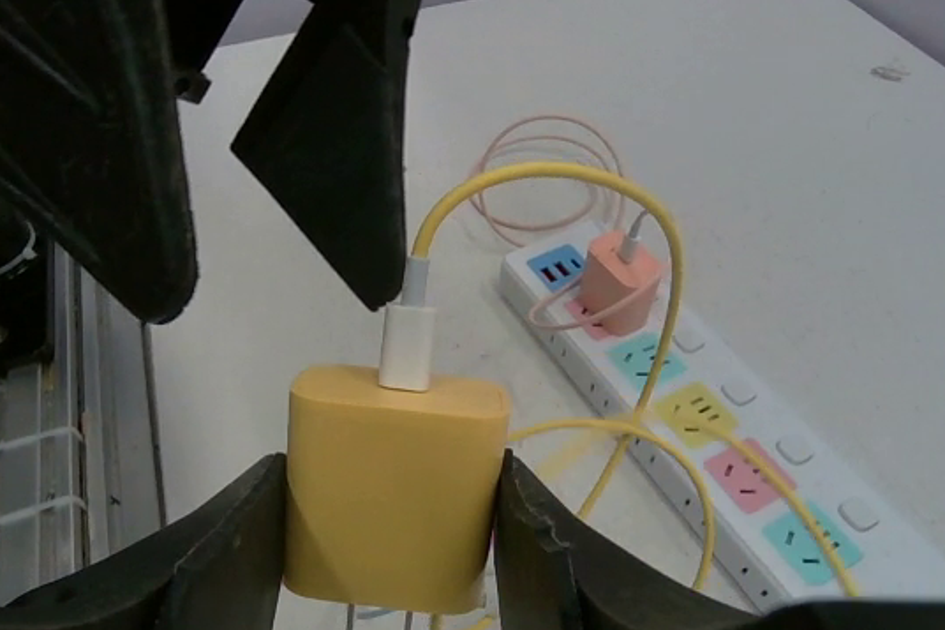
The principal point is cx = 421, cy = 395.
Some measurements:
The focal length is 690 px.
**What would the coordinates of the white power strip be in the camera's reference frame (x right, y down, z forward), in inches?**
[6.4, 2.8, 12.8]

